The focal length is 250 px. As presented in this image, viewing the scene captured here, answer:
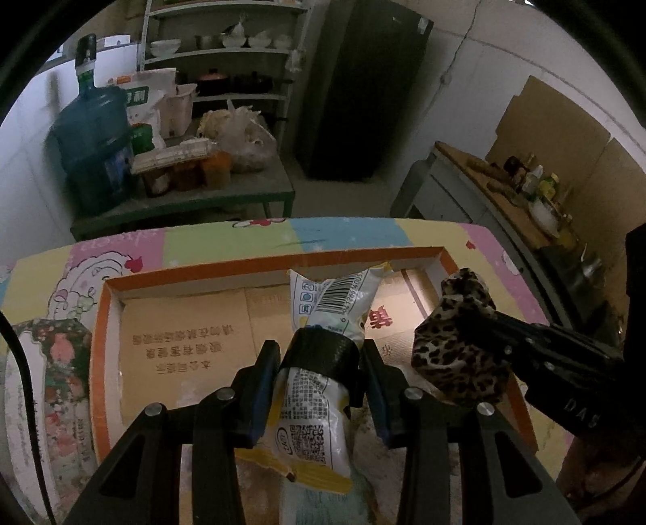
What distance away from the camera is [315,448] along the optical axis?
0.243ft

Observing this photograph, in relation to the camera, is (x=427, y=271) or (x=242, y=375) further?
(x=427, y=271)

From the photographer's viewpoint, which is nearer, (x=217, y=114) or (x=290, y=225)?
(x=290, y=225)

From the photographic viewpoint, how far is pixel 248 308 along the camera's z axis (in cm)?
17.3

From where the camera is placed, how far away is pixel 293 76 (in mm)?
1158

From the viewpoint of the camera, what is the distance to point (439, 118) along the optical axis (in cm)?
125.9

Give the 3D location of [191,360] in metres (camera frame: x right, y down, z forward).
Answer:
(-0.085, 0.051, 0.141)

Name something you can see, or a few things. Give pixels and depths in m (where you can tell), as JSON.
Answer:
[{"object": "shelving rack", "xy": [227, 52]}, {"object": "shallow orange-rimmed cardboard box", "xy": [106, 323]}, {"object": "blue water jug", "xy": [95, 149]}, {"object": "snack packet", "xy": [319, 379], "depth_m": 0.086}]

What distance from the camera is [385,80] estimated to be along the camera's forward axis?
1.168m

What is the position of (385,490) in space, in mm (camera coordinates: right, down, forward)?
(32, 104, 88)

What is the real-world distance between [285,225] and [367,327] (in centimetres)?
12.6

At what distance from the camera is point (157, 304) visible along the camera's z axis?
0.502 ft

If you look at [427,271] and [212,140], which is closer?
[427,271]

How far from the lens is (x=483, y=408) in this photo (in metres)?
0.062

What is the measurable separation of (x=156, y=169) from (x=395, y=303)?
74.3cm

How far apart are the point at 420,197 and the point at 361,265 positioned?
3.196ft

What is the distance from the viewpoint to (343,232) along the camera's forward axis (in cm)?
25.3

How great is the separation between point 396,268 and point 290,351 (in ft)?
0.515
